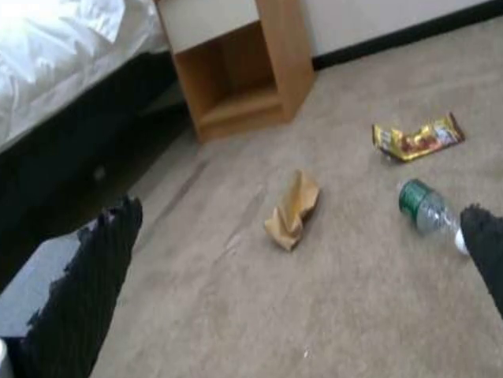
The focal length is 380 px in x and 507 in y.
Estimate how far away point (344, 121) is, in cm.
117.2
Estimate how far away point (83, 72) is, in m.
1.123
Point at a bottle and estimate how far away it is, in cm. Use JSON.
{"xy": [420, 201], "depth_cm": 67.0}
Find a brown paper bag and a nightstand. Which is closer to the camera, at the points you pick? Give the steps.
Brown paper bag: at (283, 226), depth ≈ 82.2 cm
Nightstand: at (231, 17), depth ≈ 124.5 cm
Depths: 82.2 < 124.5
Answer: brown paper bag
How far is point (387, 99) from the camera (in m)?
1.160
